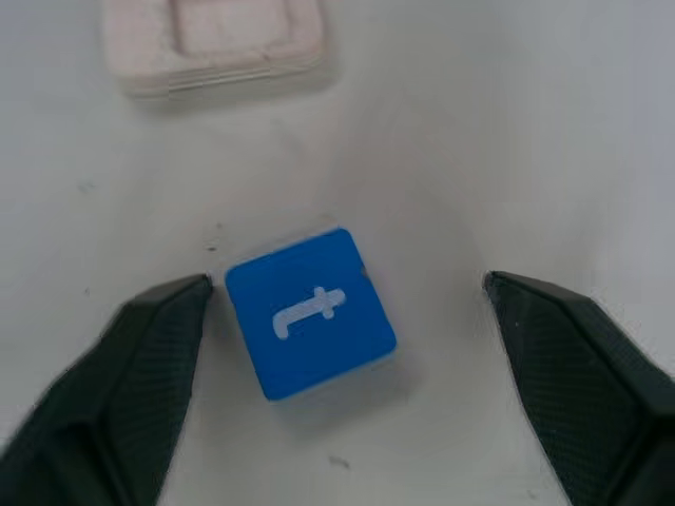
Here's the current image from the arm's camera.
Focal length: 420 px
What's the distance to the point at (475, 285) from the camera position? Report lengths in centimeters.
10.6

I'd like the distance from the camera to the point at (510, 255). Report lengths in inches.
4.3

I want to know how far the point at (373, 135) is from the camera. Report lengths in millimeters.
116

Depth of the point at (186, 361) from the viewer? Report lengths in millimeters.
82

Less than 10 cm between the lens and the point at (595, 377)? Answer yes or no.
yes

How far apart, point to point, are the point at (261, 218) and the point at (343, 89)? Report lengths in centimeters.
4.4

